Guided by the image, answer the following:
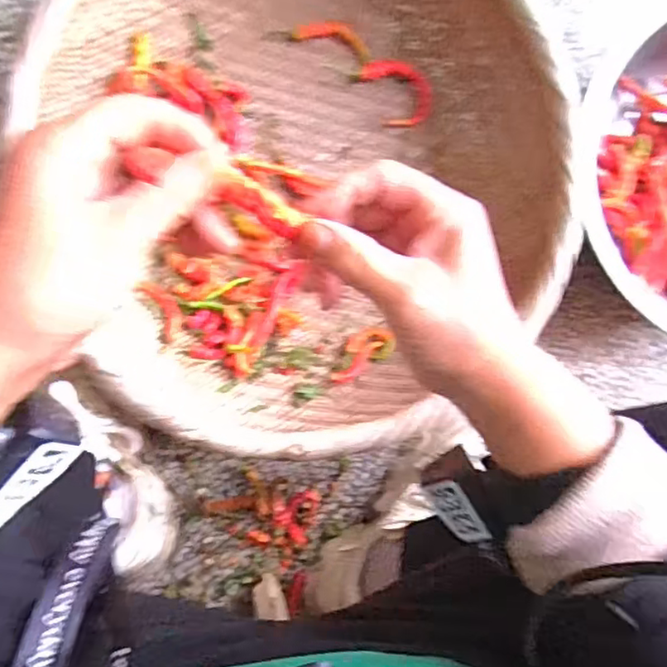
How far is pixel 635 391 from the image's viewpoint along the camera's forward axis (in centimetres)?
70.2

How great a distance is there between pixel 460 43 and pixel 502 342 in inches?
18.52

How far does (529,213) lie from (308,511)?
14.88 inches

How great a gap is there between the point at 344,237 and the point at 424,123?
0.467 meters

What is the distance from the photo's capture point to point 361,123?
0.664 metres

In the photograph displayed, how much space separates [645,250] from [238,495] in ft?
1.717

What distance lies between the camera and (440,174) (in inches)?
26.27

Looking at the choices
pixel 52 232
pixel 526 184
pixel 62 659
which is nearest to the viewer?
pixel 52 232

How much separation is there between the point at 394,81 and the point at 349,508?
46.6 centimetres

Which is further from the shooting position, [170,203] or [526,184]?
[526,184]

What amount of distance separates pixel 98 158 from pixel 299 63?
19.40 inches

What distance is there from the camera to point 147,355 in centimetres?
57.3

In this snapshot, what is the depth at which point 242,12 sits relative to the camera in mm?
638

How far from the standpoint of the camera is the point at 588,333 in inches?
27.63

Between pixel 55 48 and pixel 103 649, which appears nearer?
pixel 103 649

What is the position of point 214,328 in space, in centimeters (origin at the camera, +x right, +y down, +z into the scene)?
(-12.0, -0.5, 61.6)

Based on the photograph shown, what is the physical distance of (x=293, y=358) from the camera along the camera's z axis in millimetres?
635

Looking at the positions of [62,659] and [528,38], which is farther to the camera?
[528,38]

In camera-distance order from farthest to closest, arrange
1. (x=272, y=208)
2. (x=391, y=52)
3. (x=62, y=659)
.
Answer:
(x=391, y=52) > (x=62, y=659) > (x=272, y=208)

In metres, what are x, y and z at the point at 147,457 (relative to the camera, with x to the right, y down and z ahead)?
(-0.193, 0.129, 0.634)

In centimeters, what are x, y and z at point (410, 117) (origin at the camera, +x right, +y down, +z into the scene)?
(8.4, -23.5, 66.3)

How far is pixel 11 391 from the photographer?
224mm

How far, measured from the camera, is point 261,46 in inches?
25.42
